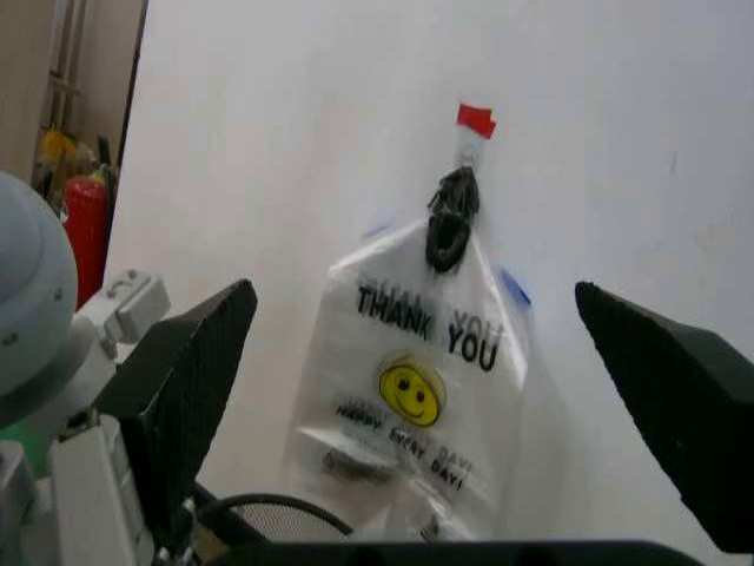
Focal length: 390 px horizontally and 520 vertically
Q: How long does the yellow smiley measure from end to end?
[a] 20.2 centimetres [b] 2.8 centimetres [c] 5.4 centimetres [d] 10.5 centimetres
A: d
